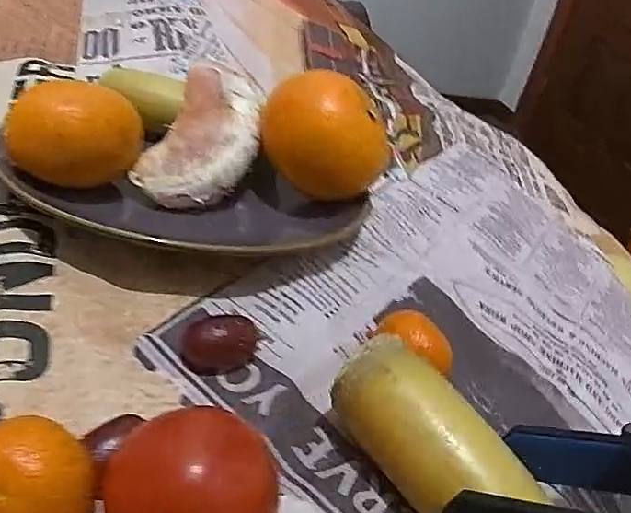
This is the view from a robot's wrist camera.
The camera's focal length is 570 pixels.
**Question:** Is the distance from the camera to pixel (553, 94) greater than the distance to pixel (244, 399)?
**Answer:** yes

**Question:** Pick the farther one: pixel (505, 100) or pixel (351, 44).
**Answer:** That's pixel (505, 100).

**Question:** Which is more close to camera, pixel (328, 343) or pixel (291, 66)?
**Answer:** Pixel (328, 343) is nearer the lens.

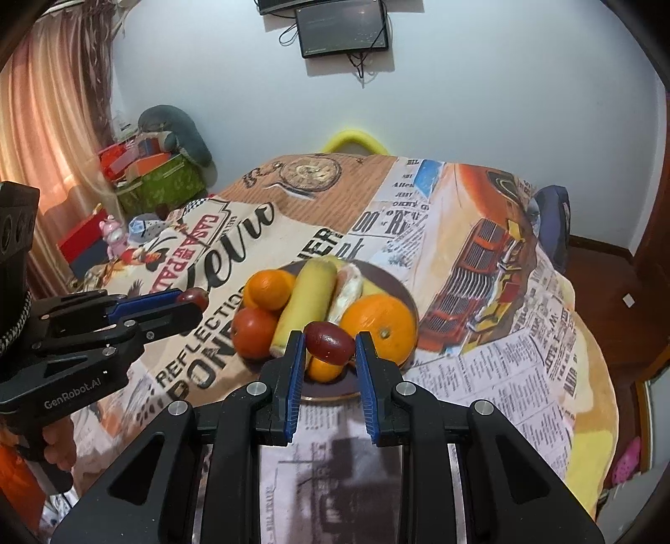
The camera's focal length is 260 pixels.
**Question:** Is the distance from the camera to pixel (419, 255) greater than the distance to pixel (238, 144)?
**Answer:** no

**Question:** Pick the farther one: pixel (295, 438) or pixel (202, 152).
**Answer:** That's pixel (202, 152).

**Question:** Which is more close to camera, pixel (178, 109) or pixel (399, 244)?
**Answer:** Pixel (399, 244) is nearer the lens.

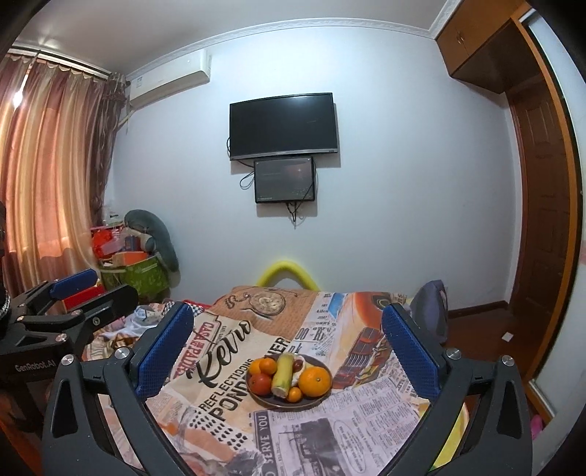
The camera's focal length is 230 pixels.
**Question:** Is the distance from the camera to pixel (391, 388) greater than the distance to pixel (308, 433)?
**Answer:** yes

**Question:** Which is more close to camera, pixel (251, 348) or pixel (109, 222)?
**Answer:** Pixel (251, 348) is nearer the lens.

